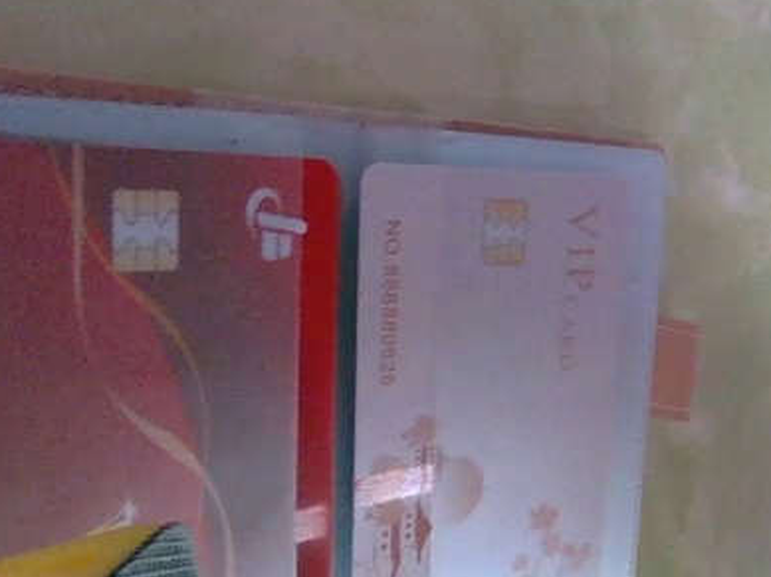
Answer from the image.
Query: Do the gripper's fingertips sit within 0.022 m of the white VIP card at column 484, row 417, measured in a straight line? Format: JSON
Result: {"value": false}
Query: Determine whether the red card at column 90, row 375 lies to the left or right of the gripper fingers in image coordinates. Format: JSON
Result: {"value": "left"}
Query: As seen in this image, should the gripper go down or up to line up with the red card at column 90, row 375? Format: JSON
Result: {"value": "up"}
